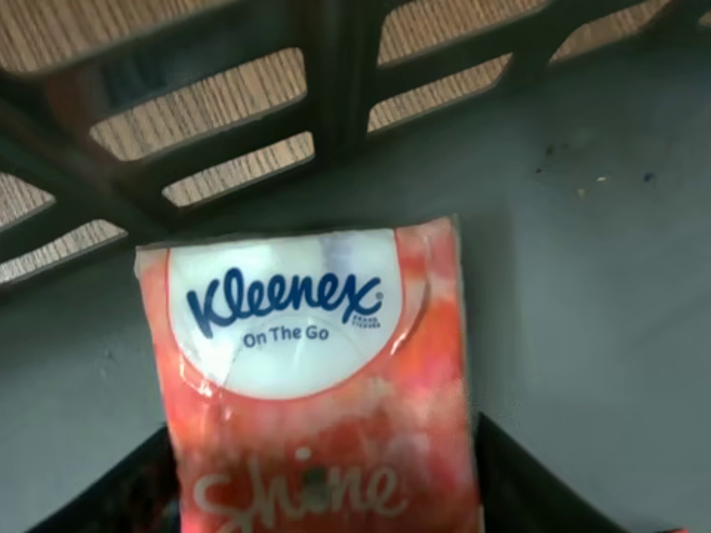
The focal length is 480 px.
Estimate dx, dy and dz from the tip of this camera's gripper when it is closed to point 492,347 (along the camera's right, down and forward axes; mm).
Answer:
(36, -16, 14)

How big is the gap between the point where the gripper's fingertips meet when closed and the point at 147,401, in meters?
0.041

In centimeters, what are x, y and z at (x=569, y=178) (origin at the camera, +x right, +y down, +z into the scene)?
(4.8, -2.0, 11.0)

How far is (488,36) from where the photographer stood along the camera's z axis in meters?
0.072

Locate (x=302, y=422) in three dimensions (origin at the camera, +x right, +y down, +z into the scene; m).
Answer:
(-0.008, 0.023, 0.071)

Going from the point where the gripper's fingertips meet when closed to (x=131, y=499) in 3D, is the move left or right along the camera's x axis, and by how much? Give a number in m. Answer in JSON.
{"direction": "left", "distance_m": 0.025}

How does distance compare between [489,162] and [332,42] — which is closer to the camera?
[332,42]

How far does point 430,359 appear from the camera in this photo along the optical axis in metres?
0.074

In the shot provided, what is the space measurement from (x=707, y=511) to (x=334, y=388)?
0.099m

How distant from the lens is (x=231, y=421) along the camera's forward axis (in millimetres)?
71

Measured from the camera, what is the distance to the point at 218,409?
7.1cm

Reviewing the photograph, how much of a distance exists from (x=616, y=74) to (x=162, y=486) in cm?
11.9

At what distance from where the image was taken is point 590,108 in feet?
0.354

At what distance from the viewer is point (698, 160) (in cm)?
11.1

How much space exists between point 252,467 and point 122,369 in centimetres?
4.7

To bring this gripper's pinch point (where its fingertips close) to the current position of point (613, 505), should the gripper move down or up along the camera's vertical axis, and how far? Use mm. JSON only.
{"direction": "down", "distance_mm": 20}

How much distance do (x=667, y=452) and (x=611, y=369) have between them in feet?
0.075

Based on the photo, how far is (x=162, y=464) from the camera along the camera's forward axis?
0.073 m

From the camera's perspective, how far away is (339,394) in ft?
0.236

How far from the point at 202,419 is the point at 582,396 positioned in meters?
0.084

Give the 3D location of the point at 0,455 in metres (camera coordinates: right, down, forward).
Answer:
(-0.078, 0.042, 0.101)

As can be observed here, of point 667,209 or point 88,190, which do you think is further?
point 667,209

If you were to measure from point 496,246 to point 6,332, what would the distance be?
107mm

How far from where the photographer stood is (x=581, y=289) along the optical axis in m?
0.110

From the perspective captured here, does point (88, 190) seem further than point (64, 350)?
No
